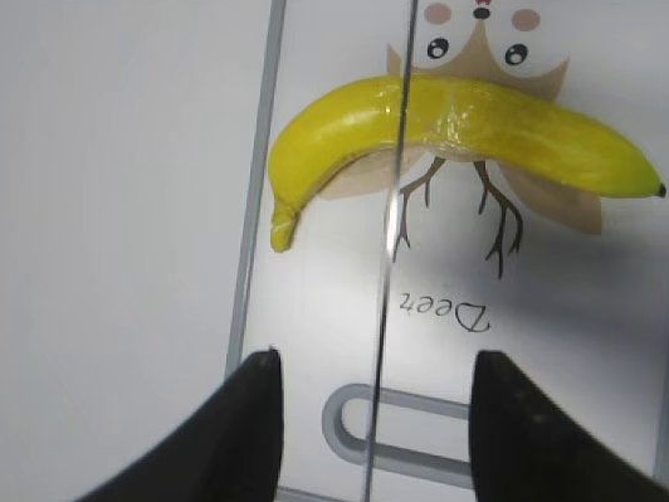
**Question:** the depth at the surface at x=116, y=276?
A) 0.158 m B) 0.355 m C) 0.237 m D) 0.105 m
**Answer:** B)

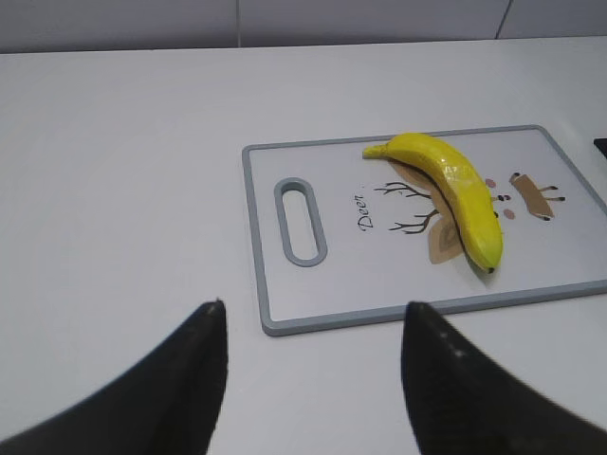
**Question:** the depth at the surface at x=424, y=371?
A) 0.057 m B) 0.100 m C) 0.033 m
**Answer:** B)

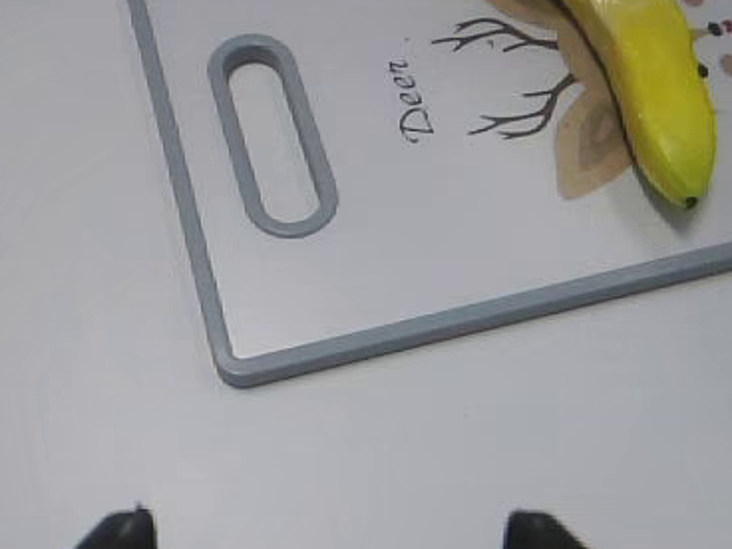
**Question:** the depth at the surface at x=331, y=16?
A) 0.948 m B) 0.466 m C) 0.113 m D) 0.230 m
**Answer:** B)

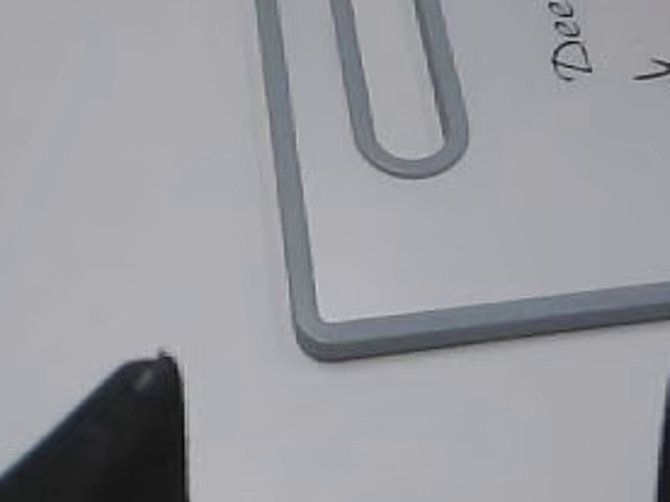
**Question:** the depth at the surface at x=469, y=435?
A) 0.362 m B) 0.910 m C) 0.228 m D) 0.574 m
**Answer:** A)

